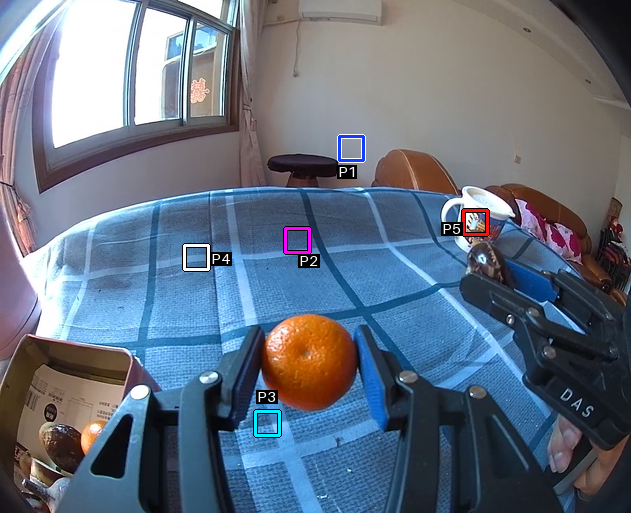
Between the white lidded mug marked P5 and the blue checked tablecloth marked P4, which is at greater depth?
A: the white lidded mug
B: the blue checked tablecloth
A
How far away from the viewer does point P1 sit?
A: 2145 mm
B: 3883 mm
A
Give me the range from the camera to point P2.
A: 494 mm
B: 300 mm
B
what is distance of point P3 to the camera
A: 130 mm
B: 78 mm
A
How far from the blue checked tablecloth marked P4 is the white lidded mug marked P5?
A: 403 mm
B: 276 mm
A
